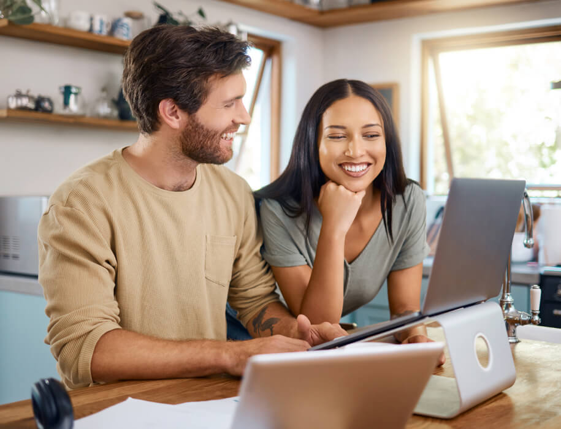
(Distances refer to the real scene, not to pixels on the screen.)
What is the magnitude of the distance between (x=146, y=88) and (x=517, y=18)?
10.7 ft

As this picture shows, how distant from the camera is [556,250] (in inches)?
127

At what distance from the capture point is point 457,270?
1008 mm

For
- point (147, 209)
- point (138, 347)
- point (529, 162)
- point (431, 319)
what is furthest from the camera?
point (529, 162)

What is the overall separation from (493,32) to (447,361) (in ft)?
11.4

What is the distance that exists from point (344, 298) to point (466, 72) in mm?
3141

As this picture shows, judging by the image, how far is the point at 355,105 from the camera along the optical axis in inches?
67.3

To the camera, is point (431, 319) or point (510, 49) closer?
point (431, 319)

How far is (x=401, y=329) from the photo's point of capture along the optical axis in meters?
0.95

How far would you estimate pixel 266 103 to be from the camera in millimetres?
4801

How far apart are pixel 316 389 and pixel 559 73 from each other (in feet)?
13.3

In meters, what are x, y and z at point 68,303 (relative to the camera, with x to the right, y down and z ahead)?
(-0.43, 0.18, 1.26)

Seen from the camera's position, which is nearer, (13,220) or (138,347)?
(138,347)

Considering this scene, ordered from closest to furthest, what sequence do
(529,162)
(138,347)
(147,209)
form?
1. (138,347)
2. (147,209)
3. (529,162)

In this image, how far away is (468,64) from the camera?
4465mm

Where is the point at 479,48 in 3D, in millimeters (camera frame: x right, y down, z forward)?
(1389, -1164, 4379)

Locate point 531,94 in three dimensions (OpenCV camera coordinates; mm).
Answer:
(1692, -813, 4227)

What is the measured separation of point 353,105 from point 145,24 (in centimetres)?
219

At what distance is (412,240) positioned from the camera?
5.85ft

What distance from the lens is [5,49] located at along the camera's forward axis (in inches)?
118

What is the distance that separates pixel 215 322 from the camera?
5.23 ft

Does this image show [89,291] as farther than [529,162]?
No

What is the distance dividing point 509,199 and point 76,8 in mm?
2799
